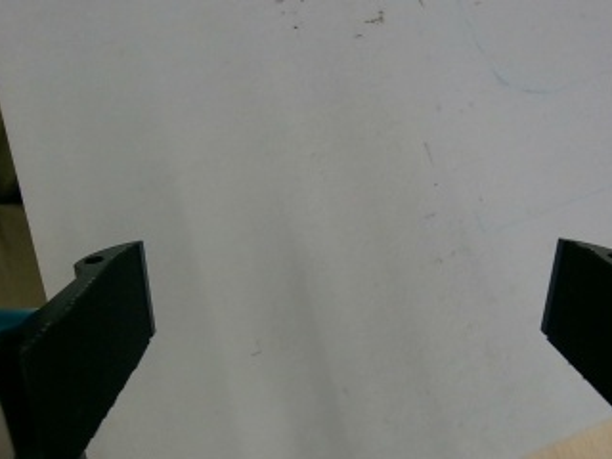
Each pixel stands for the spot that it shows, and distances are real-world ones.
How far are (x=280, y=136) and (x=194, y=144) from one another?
5.2 centimetres

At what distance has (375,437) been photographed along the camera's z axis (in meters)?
0.222

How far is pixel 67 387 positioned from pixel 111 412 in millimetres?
175

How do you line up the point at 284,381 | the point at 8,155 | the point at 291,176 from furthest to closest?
the point at 8,155, the point at 291,176, the point at 284,381

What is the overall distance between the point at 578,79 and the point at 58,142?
331mm

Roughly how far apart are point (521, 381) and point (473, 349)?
3.2 centimetres

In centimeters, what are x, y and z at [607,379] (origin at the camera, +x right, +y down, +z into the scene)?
(5.8, 2.9, 8.0)

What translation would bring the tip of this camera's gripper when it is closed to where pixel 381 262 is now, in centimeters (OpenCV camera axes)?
(3.6, 1.3, 12.9)

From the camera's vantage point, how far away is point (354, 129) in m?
0.256

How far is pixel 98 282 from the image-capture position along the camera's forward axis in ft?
0.255

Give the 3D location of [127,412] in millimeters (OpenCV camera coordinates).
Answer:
(-94, 96, 215)

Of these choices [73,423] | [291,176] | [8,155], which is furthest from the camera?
[8,155]

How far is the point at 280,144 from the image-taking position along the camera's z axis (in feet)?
0.823

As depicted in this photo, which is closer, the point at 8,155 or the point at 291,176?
the point at 291,176

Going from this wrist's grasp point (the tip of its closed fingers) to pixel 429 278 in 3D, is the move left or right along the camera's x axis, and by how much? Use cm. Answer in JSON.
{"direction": "right", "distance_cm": 6.4}

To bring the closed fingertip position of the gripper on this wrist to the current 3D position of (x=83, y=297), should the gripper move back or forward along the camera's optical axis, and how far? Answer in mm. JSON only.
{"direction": "back", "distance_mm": 40}

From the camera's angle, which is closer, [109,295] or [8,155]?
[109,295]

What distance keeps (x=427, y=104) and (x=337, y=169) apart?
0.073m

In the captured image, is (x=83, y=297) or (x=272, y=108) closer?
(x=83, y=297)

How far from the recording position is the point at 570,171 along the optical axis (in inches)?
10.31

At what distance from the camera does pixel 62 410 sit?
6.5cm

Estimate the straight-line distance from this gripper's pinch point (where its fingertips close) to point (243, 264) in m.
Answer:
0.131

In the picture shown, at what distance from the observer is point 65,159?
0.240m

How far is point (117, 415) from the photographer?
8.45 inches

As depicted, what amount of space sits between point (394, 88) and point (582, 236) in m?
0.146

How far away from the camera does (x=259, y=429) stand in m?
0.218

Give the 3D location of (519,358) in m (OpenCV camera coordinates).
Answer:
(0.121, 0.073, 0.236)
